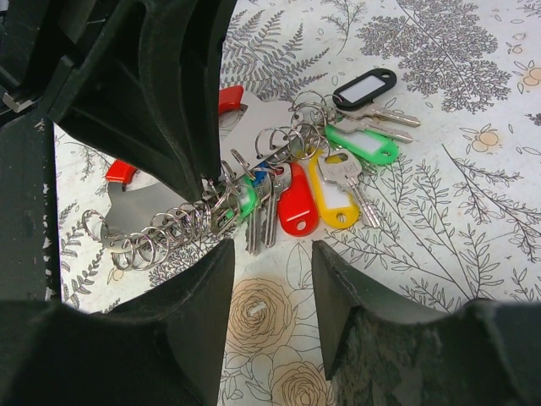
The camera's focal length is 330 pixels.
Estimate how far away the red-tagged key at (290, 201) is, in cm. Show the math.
Actual span ≈ 2.0 cm
Endpoints: (277, 206), (311, 195)
Span in pixels = √((311 - 277)² + (206 - 195)²) = 36 px
Distance from the camera = focal length · actual span / span in pixels = 330 · 2.0 / 36 = 18.3 cm
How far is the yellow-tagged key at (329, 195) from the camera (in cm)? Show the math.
Actual span ≈ 4.4 cm
Endpoints: (308, 164), (349, 226)
Span in pixels = √((349 - 308)² + (226 - 164)²) = 74 px
Distance from the camera = focal length · actual span / span in pixels = 330 · 4.4 / 74 = 19.6 cm
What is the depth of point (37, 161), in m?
0.263
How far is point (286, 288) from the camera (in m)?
0.172
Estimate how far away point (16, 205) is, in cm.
24.4
